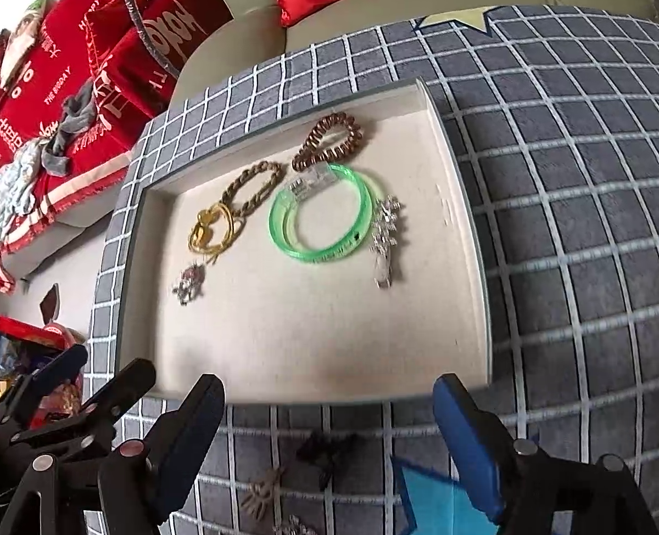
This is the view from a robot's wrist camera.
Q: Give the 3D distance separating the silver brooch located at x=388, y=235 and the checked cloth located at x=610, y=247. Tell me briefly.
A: That's roughly 14.9 cm.
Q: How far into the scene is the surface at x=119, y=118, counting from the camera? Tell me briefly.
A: Close to 73.1 cm.
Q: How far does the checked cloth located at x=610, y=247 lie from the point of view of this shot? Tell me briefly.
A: About 15.8 cm.
